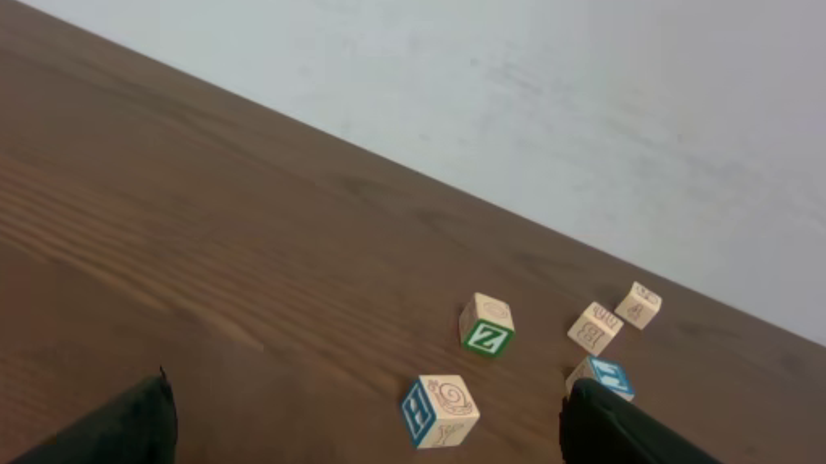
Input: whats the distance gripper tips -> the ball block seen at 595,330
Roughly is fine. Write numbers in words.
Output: Thirty-nine centimetres
